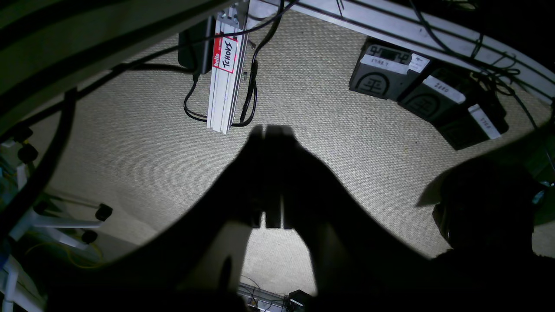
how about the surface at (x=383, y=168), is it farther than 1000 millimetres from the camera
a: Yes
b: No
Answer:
b
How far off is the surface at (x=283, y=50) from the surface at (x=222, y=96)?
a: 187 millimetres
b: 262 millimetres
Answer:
a
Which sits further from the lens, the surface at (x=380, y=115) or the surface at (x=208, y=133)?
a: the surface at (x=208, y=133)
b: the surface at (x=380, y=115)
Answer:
a
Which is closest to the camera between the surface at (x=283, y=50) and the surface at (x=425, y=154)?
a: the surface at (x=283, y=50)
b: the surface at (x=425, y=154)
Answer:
a
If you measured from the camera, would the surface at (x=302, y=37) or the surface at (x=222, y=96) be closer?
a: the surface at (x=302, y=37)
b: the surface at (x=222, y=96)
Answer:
a
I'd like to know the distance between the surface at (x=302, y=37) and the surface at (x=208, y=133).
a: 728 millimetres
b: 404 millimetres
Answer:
b
